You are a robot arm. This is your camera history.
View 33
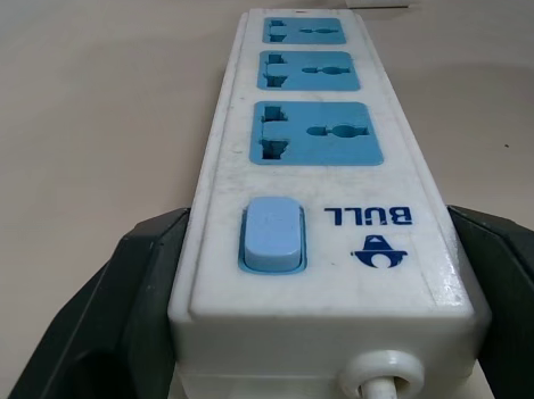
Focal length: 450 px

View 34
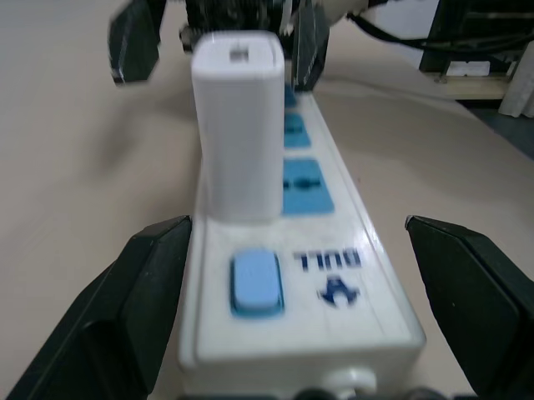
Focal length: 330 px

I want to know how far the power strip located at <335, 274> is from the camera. ~0.096 meters
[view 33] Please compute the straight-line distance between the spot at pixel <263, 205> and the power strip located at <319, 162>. ~0.026 meters
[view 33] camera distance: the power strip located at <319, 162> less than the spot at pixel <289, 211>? Nope
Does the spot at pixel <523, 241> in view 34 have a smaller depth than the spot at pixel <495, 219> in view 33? Nope
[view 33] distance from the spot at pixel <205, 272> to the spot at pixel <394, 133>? ~0.070 meters
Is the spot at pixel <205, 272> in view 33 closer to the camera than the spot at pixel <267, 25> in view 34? Yep
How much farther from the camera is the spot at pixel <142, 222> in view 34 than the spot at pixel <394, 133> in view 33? 0.029 meters
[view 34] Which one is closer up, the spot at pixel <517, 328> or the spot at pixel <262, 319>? The spot at pixel <517, 328>
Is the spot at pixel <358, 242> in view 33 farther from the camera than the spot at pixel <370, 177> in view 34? Nope
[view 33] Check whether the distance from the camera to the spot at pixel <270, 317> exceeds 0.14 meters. Nope
